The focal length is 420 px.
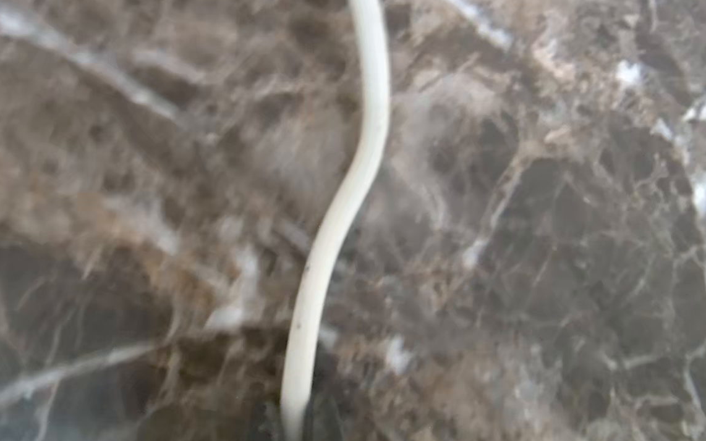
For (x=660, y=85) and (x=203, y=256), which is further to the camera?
(x=660, y=85)

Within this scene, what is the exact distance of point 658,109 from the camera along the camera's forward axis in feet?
0.462

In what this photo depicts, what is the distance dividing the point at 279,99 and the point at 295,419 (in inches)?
2.77

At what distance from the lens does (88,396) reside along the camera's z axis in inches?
3.41

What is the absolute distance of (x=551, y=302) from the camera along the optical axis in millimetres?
128

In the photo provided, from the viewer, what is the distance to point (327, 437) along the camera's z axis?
0.081m

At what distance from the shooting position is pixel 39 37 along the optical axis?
81 millimetres

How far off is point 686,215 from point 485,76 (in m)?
0.077

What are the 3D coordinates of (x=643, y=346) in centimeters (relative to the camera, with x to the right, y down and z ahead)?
(8.3, 3.4, 13.9)

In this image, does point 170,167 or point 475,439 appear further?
point 475,439

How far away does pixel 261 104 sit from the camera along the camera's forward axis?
0.323ft

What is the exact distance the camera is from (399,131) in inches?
4.39

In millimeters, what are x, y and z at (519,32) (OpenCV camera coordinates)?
(46, -51, 124)

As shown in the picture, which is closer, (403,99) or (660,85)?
(403,99)

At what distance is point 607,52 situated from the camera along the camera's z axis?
0.440ft

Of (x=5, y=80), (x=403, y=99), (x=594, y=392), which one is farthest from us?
(x=594, y=392)

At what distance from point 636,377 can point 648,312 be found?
0.059 feet

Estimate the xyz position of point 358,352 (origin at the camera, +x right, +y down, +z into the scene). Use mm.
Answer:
(0, 31, 108)

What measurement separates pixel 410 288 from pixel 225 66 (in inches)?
2.79

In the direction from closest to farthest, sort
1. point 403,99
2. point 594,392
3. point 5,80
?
point 5,80
point 403,99
point 594,392

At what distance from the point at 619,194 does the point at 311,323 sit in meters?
0.100

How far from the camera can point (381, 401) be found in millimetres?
111
